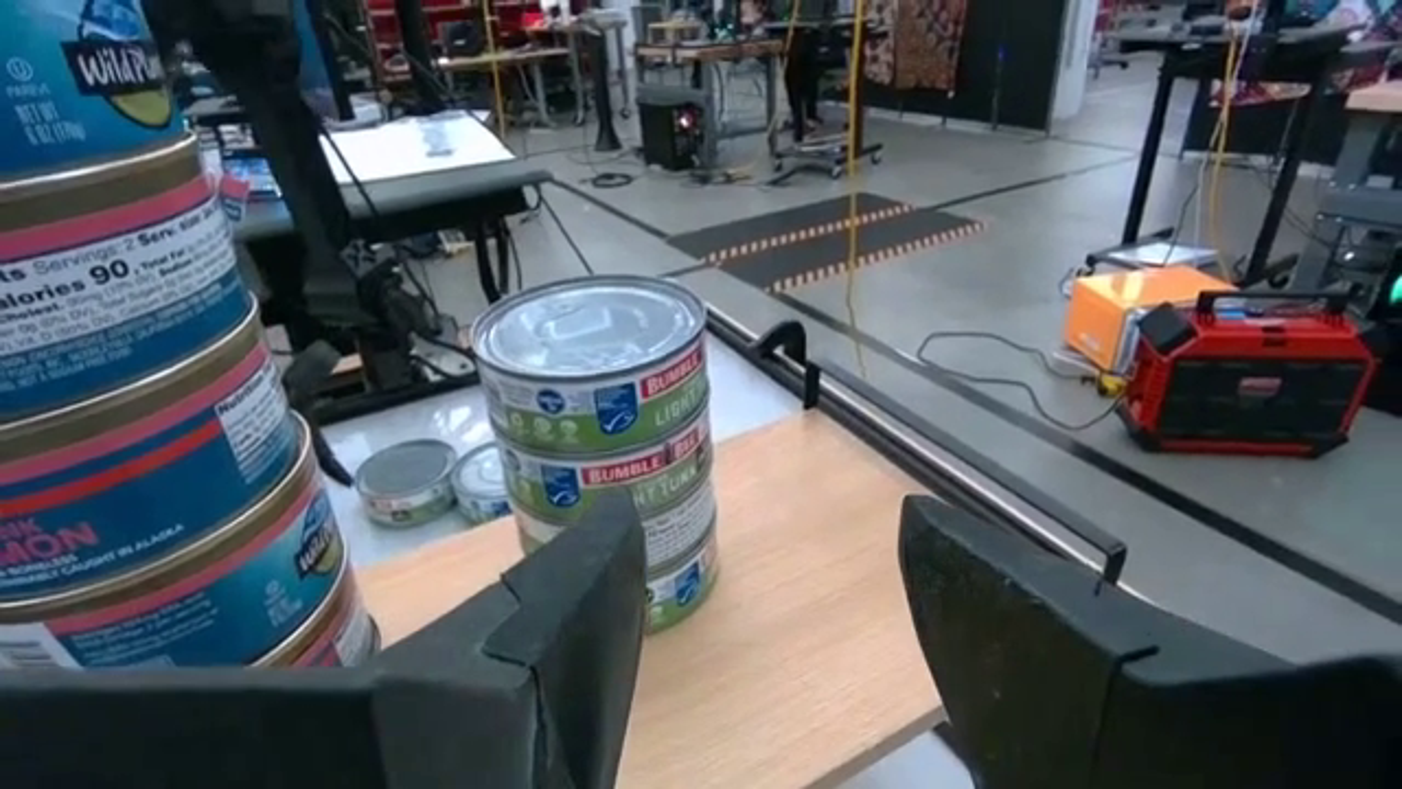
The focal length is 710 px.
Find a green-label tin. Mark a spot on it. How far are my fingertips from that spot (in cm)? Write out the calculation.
Where the fingertips would meet: at (778, 519), depth ≈ 10.9 cm
Green-label tin: at (557, 485), depth ≈ 24.9 cm
Forward = object depth − fingertip depth = 24.9 − 10.9 = 14.0 cm
Right of the fingertips ≈ -6.4 cm
Down from the fingertips ≈ 1.2 cm
Straight-line distance = √(forward² + right² + down²) = √(14.0² + (-6.4)² + 1.2²) = 15.4 cm
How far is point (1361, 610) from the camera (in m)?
1.51
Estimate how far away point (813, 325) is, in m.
2.96
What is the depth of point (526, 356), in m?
0.24
